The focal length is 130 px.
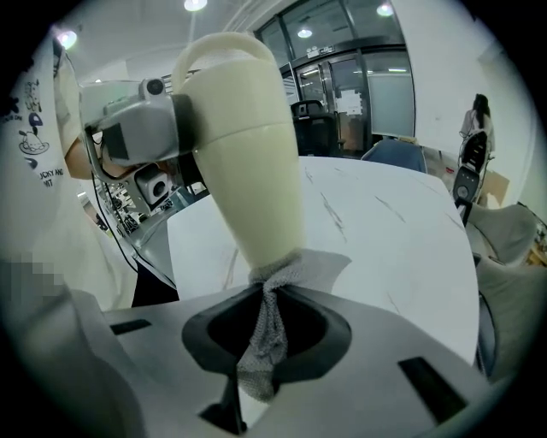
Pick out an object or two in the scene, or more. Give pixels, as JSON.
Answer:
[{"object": "cloth", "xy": [261, 342]}]

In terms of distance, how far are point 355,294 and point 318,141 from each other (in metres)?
1.304

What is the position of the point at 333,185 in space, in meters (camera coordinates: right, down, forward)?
(0.171, -0.099, 0.322)

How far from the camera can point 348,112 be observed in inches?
79.93

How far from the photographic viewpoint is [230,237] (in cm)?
24.2

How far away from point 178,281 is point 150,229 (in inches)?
126.14

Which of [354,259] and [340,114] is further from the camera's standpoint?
[340,114]

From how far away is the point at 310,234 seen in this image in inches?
8.07

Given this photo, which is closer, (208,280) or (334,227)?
(208,280)

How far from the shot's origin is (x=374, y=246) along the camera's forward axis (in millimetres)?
155

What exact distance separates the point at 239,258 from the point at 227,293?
0.059 m

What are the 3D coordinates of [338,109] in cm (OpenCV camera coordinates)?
(151.2, -249.7, 211.2)

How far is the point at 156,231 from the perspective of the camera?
2.061 m

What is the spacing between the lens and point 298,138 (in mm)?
1116

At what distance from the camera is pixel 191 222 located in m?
0.326

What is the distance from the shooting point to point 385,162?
61.4cm

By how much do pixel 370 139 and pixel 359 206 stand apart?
3.174 metres

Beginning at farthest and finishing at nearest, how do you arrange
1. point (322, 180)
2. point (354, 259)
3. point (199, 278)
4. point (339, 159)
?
1. point (339, 159)
2. point (322, 180)
3. point (199, 278)
4. point (354, 259)
